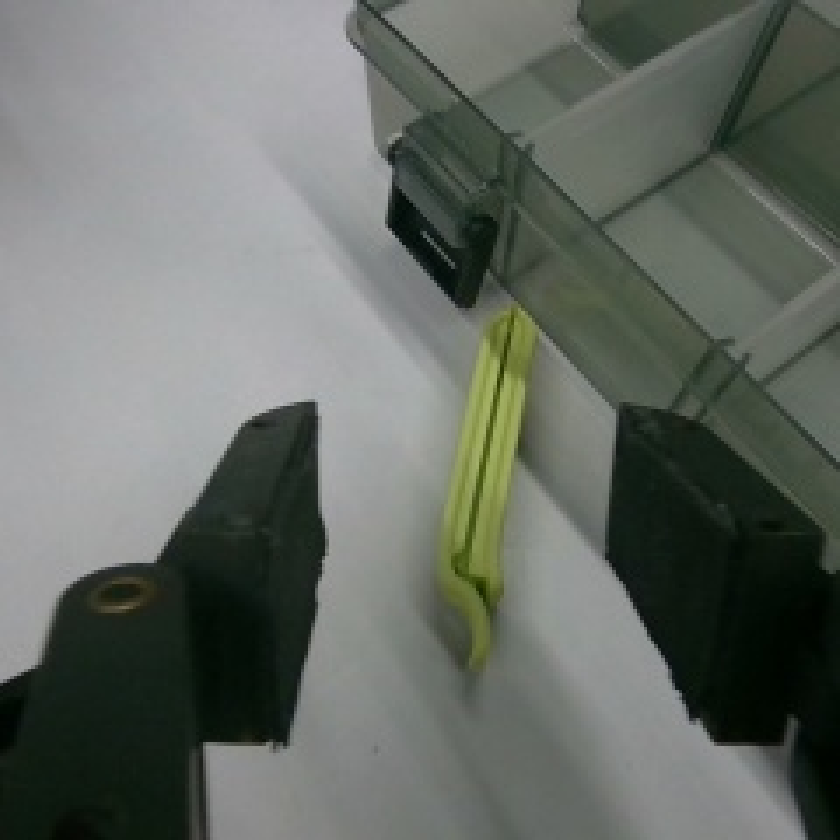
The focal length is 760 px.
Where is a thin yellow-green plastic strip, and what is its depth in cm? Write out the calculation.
Location: (481, 488)
Opposite edges: (463, 619), (506, 311)
Apparent size = sqrt((506 - 463)^2 + (619 - 311)^2) = 311 px
Physical size ≈ 5.7 cm
Depth = focal length * physical size / apparent size = 760 * 5.7 / 311 = 13.9 cm
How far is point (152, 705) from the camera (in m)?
0.053
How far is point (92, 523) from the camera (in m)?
0.144
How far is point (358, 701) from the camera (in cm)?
12.9
